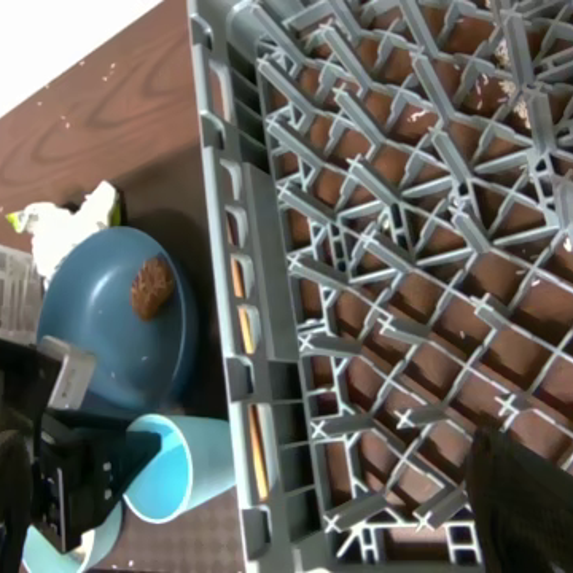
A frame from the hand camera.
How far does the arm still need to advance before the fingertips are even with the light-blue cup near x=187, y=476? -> The light-blue cup near x=187, y=476: 0.224 meters.
